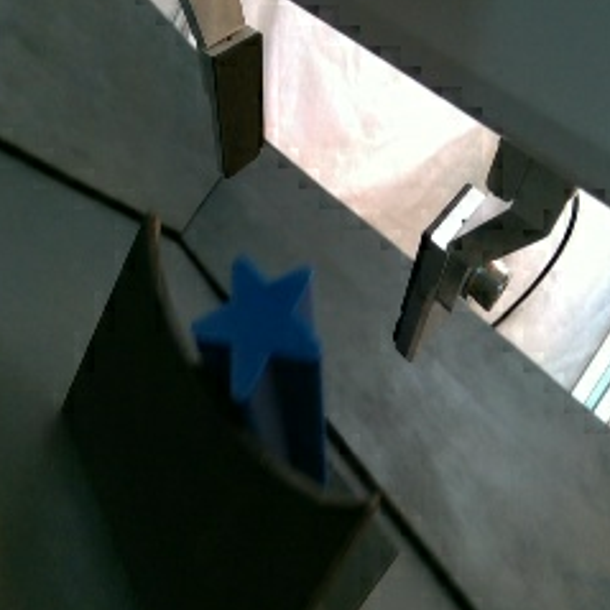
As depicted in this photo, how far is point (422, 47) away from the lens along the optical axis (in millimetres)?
80

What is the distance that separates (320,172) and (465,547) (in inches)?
18.41

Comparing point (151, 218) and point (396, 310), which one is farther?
point (396, 310)

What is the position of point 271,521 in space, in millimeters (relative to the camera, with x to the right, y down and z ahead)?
(-9, 45, 110)

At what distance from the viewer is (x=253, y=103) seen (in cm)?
14.4

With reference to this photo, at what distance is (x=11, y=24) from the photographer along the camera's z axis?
33.5 cm

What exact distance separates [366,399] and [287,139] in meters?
0.440

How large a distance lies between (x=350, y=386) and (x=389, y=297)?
0.343 ft

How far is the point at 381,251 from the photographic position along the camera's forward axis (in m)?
0.481

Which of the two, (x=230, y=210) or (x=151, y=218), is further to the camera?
(x=230, y=210)

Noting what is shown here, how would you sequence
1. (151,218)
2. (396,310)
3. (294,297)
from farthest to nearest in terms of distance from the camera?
(396,310)
(151,218)
(294,297)

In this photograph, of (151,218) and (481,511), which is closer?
(151,218)

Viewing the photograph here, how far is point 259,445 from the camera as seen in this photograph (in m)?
0.121

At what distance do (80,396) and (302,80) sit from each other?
63.4 centimetres

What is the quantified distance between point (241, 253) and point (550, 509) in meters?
0.351

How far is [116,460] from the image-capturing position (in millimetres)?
146

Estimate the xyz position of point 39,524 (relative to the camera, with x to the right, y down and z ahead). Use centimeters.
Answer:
(-8.6, 5.4, 12.5)

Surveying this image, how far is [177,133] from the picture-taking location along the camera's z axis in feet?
1.611

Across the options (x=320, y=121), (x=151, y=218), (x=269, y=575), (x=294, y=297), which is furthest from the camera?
(x=320, y=121)

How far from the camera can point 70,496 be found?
0.140m

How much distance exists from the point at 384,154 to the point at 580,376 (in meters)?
0.332

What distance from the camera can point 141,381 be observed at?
5.70 inches

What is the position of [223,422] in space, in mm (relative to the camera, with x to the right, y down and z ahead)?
(-25, 27, 123)
